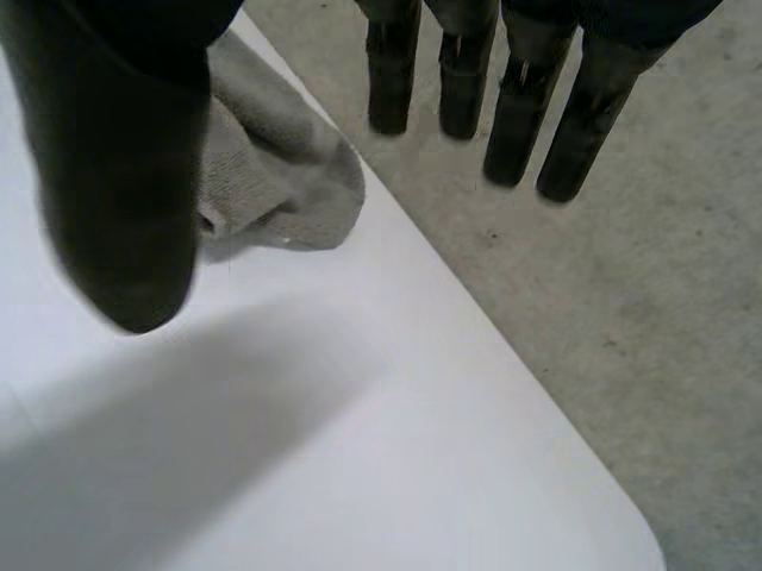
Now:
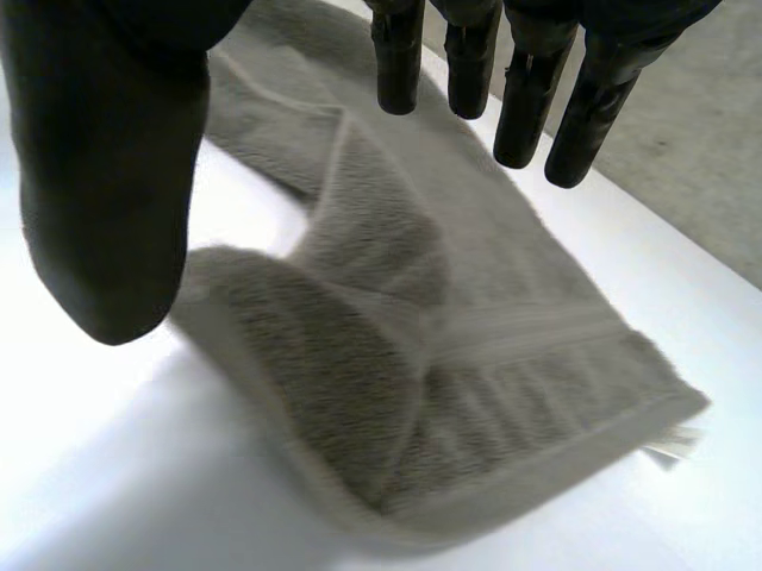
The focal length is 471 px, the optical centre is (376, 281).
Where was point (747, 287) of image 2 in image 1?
[538, 394]
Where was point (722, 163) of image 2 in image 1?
[539, 269]
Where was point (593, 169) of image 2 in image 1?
[429, 244]
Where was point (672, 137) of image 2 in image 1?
[503, 232]
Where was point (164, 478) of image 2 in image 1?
out of view
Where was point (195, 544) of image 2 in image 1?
out of view
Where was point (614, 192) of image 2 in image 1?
[441, 273]
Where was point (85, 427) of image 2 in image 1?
out of view
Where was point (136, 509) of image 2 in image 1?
out of view
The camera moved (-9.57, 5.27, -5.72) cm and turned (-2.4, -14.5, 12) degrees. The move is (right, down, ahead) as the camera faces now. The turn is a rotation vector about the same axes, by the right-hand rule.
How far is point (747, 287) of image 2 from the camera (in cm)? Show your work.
Match in image 1: (538, 394)
Lens distortion: small
With the camera's turn undone = (538, 394) rotated by (2.4, 14.5, -12) degrees = (706, 333)
Shift in y = 333 - 287 = 46 px
Pixels from centre = 333 - 281 = 52 px
Depth = (focal length × move down - pixels from centre × move ahead) / shift = (471 × 5.27 - 52 × (-5.72)) / 46 = (2482.17 - (-297.44)) / 46 = 2779.61 / 46 = 60.4 cm
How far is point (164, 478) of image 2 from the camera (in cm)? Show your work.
Match in image 1: out of view, so can't triangulate
Depth ≈ 16.0 cm
